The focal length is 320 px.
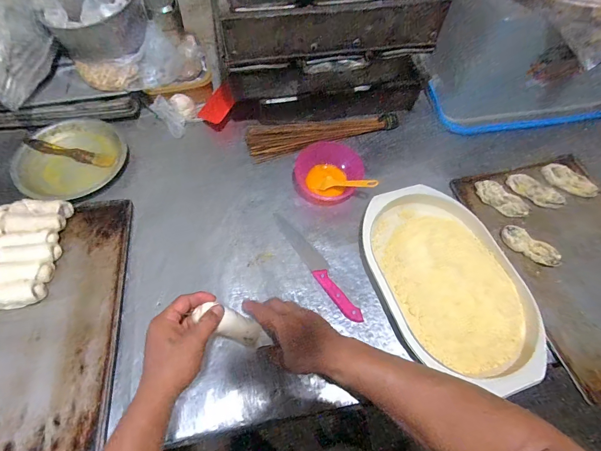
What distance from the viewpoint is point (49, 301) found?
54.4cm

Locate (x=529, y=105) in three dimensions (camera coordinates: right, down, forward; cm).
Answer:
(54.7, -28.7, 77.1)

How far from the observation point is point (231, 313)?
463 millimetres

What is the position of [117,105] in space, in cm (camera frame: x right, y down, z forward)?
(-41.0, -26.7, 72.0)

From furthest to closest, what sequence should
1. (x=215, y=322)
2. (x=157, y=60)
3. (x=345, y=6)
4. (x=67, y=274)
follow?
(x=157, y=60)
(x=67, y=274)
(x=345, y=6)
(x=215, y=322)

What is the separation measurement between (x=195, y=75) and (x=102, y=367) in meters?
0.616

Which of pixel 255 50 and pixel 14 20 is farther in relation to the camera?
pixel 14 20

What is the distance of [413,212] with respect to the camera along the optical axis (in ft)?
2.100

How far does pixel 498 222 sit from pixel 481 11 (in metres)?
0.453

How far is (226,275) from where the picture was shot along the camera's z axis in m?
0.606

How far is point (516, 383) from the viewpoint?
49.9cm

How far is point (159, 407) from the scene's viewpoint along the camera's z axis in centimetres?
34.7

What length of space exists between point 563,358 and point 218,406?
57.3cm

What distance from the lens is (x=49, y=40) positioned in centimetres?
67.6

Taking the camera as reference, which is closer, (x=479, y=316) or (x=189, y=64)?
(x=479, y=316)

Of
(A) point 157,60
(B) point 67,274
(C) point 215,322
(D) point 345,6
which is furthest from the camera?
(A) point 157,60

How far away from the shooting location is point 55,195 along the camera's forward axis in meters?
0.636

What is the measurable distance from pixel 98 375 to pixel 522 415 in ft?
1.865

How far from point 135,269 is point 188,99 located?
1.388ft

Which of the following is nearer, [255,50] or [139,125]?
[255,50]

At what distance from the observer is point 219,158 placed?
751mm

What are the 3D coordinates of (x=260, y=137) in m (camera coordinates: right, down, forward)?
(-0.089, -0.196, 0.722)

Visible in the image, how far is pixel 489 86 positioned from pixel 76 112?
978mm
